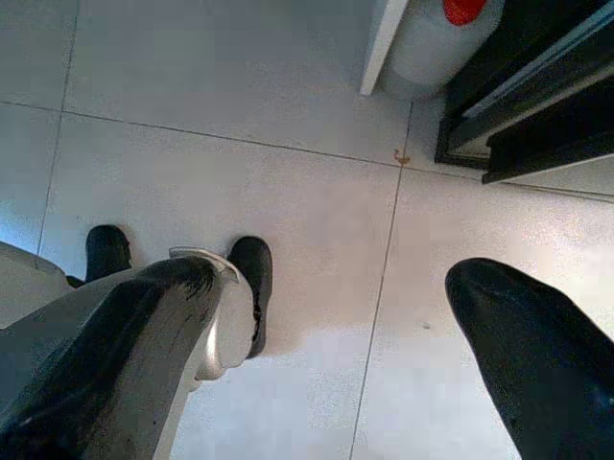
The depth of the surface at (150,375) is 2.7 in.
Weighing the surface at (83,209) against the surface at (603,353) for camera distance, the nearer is the surface at (603,353).
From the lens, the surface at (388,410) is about 26.2 in away.
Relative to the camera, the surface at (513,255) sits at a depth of 25.7 in.
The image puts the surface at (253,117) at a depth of 25.2 in.
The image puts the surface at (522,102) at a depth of 15.3 in.
